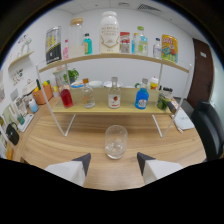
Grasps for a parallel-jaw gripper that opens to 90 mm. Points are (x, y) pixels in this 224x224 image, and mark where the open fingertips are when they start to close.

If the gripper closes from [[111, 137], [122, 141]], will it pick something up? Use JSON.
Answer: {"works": false, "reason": "too_narrow"}

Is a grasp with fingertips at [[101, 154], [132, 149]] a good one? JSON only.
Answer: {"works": false, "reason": "slips"}

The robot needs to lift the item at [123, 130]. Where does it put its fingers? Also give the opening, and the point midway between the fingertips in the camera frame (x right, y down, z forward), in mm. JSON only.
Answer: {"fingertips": [[102, 137], [130, 139]], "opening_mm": 83, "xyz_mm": [13, 78, 252]}

